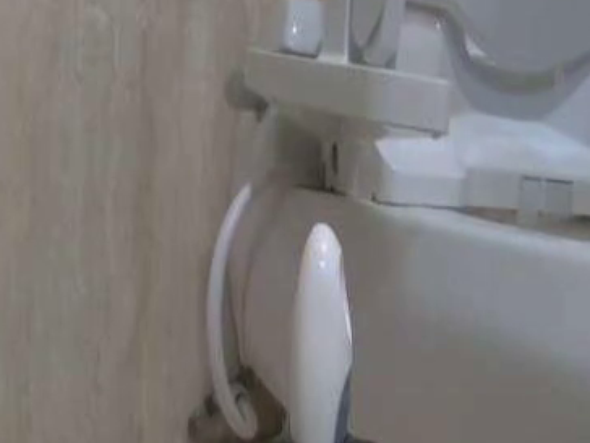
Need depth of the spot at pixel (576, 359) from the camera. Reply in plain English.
330 mm or so.
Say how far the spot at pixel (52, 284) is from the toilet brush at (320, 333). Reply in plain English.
About 656 mm.
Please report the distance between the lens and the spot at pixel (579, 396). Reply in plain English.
Around 329 mm.
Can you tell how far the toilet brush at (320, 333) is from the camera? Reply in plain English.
It's 178 mm away.
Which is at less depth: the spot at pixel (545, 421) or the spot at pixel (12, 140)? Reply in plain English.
It looks like the spot at pixel (545, 421) is nearer.
